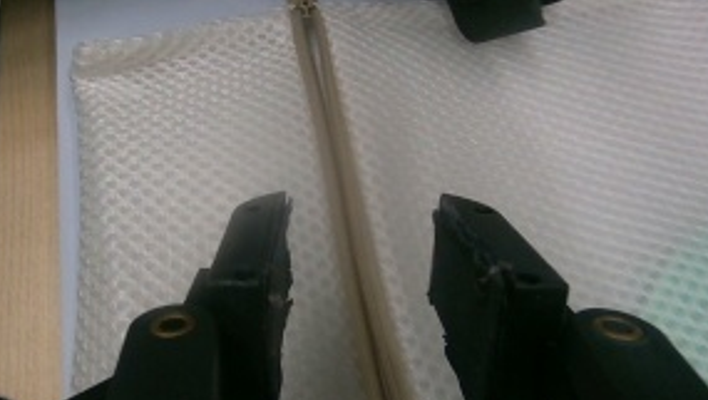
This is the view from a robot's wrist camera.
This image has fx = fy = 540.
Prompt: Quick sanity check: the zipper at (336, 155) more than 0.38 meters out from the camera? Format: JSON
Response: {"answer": false}

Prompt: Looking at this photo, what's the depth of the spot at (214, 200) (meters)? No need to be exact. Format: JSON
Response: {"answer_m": 0.15}

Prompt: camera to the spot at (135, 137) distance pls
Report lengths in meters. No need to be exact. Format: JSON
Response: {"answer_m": 0.15}

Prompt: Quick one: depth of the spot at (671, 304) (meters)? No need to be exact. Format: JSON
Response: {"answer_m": 0.15}

